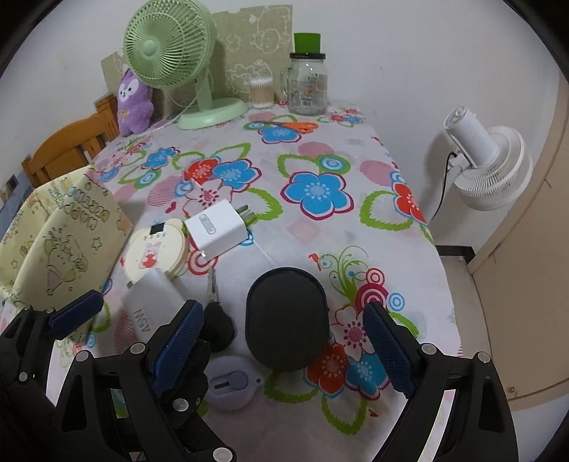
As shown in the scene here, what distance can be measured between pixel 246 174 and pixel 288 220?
0.099 m

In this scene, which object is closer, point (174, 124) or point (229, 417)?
point (229, 417)

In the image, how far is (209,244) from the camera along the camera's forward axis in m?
0.175

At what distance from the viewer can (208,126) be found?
0.396 m

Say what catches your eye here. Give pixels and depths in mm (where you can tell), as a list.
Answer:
- dark oval case (287,318): 138 mm
- pale lilac round tag (231,385): 116 mm
- white floor fan (487,163)

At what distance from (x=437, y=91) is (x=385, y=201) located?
0.525m

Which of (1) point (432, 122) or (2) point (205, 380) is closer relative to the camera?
(2) point (205, 380)

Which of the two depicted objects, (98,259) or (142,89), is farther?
(142,89)

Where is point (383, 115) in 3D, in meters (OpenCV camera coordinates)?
(0.283, -0.362, 0.496)

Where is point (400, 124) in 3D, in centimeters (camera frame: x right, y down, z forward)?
(34.4, -35.0, 50.7)

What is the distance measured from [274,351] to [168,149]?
388 millimetres

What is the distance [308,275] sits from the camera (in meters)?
0.156

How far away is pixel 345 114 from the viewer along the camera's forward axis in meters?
0.414

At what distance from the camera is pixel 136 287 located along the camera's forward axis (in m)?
0.143

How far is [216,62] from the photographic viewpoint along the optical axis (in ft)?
1.326

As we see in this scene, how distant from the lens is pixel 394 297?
0.160 metres

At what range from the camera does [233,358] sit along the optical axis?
0.432 feet

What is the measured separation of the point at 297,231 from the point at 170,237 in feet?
0.408
